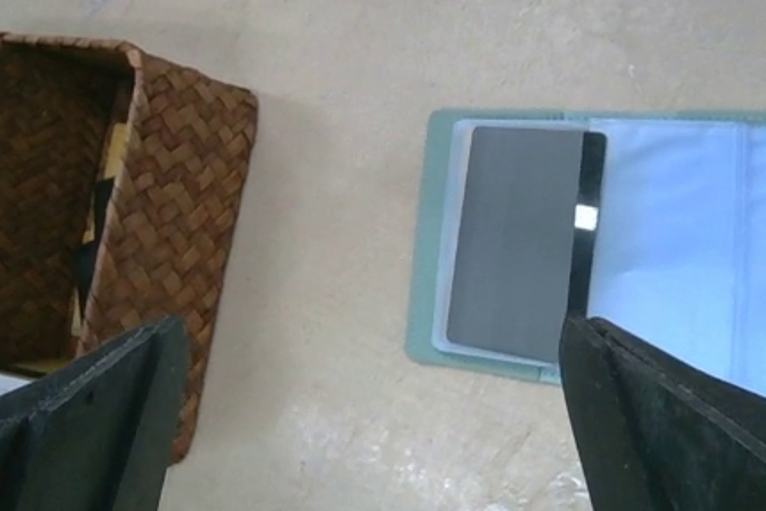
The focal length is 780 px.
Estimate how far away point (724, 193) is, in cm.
27.5
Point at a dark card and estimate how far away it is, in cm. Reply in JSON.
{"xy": [524, 243], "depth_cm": 30.7}
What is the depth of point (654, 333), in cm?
27.9
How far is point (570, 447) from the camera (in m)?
0.288
